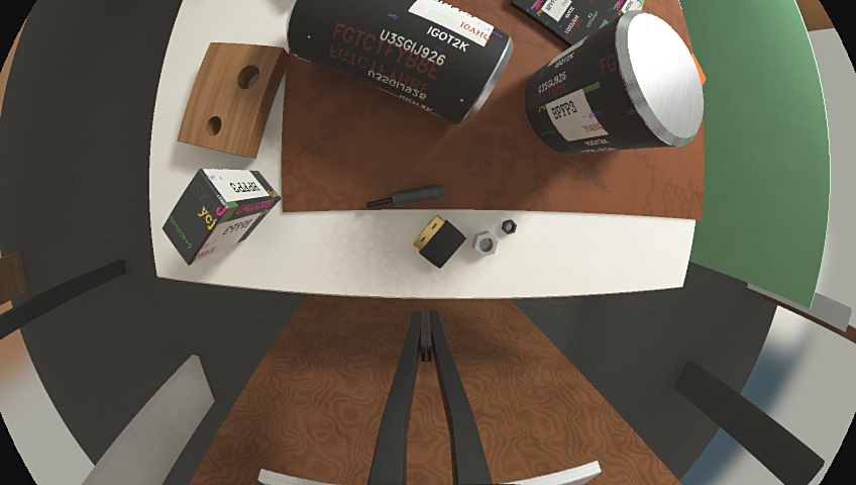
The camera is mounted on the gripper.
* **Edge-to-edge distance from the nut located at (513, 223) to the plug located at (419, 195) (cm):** 4.9 cm
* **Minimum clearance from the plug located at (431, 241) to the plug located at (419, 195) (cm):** 1.1 cm
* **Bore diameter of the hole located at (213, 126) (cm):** 1.5 cm
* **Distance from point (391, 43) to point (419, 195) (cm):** 9.6 cm
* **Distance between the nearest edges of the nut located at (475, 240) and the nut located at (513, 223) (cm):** 0.9 cm
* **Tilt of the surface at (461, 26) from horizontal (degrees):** 13°
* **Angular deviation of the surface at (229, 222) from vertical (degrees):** 0°
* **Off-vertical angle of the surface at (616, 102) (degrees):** 0°
